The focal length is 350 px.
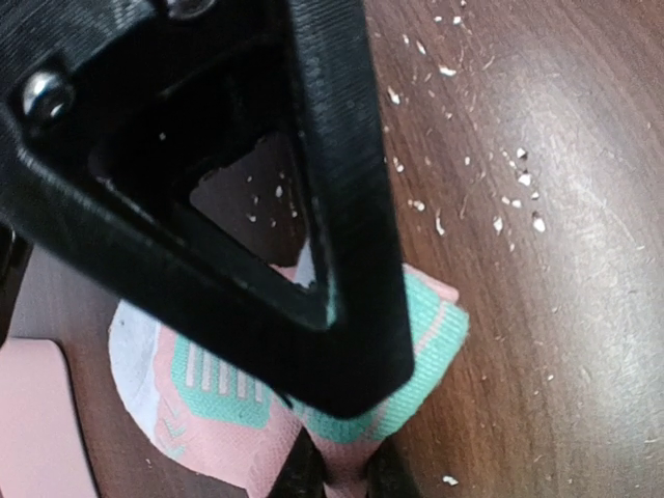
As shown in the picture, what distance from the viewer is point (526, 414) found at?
3.63 inches

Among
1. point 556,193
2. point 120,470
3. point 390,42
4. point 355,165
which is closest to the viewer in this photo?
point 355,165

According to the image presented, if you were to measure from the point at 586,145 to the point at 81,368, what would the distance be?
293 millimetres

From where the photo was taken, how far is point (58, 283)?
20.2 cm

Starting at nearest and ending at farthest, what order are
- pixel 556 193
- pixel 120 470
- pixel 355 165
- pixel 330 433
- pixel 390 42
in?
pixel 355 165
pixel 330 433
pixel 556 193
pixel 390 42
pixel 120 470

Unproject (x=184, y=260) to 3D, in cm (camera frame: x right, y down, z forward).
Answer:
(-1.9, 0.0, 3.9)

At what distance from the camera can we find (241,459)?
0.379 ft

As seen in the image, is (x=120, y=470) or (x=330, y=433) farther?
(x=120, y=470)

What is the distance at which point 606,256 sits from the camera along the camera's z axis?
8.6 centimetres

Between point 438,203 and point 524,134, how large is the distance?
0.123 ft

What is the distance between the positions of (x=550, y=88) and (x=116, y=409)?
0.26 meters

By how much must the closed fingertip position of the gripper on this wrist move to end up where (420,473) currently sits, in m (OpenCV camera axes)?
(0.026, 0.021, 0.010)

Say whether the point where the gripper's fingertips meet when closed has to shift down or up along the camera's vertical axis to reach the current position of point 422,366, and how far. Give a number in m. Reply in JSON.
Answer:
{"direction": "up", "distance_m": 0.029}

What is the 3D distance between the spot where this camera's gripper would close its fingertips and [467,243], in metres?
0.07

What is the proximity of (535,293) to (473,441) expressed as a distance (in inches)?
2.02

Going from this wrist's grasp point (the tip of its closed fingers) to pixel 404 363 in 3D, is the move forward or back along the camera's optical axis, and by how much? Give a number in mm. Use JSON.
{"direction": "back", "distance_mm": 41}

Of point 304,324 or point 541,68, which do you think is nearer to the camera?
point 304,324

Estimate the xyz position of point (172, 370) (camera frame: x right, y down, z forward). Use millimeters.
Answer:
(-67, 44, 124)

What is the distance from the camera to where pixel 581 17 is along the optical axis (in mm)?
88

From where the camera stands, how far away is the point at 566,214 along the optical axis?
92 millimetres

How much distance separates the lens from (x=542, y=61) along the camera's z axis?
0.310 ft

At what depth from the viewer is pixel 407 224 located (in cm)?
11.1

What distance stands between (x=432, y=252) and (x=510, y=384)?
0.05 m

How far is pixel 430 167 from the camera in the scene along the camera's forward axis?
109mm

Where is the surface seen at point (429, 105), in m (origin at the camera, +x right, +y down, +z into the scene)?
(0.030, -0.053, 0.110)

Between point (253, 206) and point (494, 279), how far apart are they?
9.2 centimetres

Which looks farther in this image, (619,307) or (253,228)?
(253,228)
